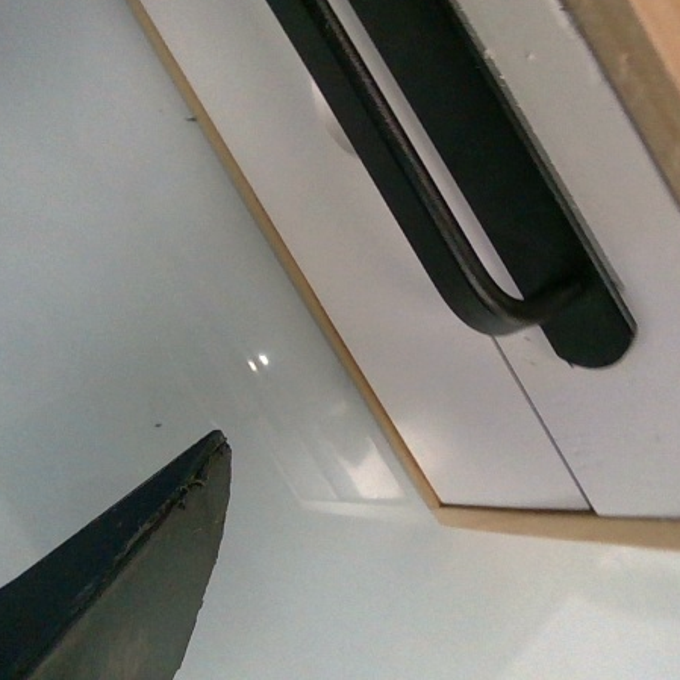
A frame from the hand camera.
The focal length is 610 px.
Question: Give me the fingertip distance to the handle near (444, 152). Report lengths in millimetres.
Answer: Approximately 80 millimetres.

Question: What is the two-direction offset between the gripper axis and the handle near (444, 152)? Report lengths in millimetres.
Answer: Left 4 millimetres and up 32 millimetres.

